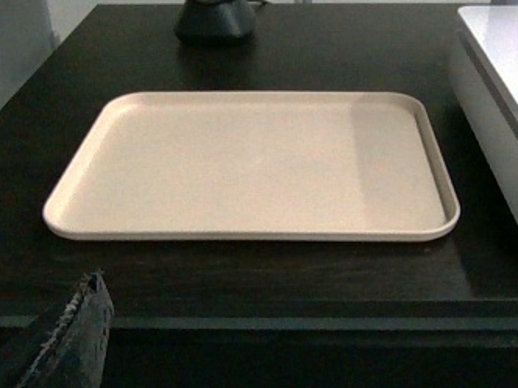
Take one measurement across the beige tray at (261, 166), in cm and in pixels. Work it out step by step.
Physical size ≈ 30.1 cm
Edges: (69, 165), (445, 167)
Apparent size = √((445 - 69)² + (167 - 165)²) = 376 px
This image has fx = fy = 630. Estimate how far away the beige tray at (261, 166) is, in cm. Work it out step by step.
Distance = focal length · physical size / apparent size = 630 · 30.1 / 376 = 50.4 cm
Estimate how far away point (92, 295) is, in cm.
9.4
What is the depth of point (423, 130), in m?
0.55
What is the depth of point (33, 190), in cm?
49.4
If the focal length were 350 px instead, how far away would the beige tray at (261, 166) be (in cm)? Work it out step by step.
Distance = focal length · physical size / apparent size = 350 · 30.1 / 376 = 28.0 cm
